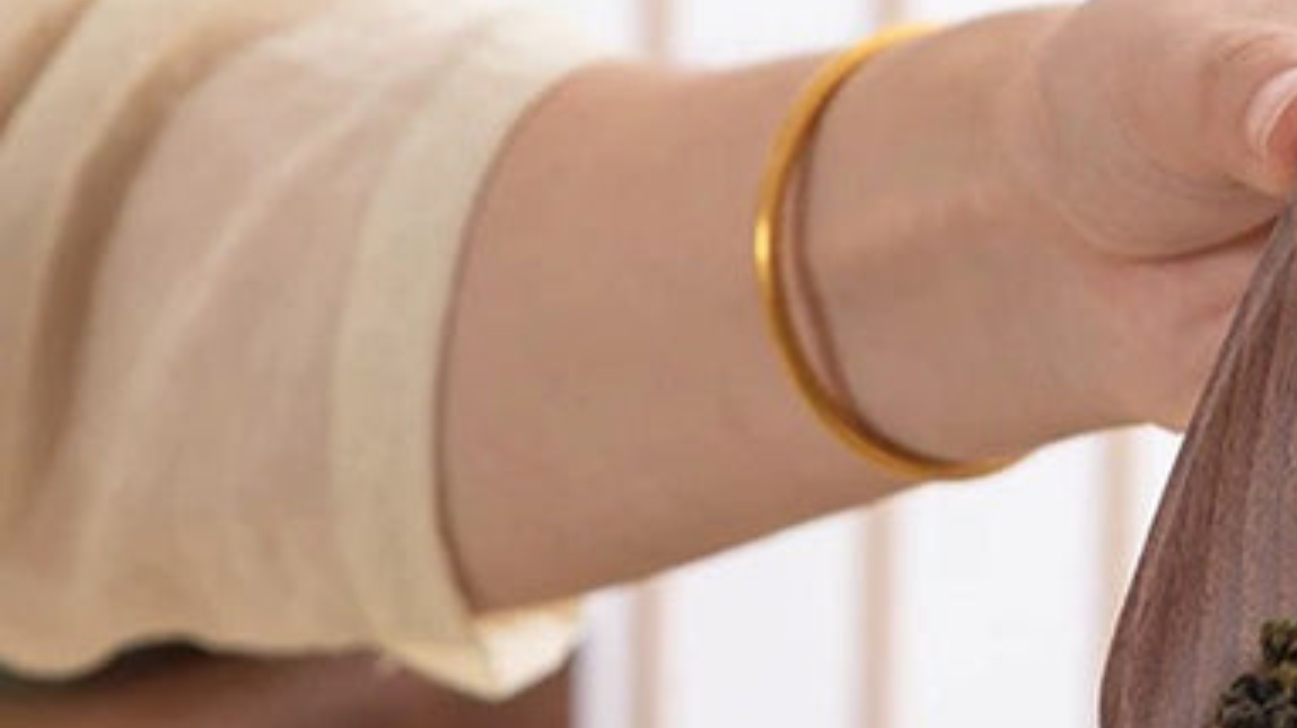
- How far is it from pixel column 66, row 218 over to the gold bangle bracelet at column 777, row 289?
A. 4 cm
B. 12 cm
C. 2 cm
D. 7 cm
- B
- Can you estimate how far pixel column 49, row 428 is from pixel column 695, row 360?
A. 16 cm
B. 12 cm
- B
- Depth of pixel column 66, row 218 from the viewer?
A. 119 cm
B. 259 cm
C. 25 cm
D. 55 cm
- A
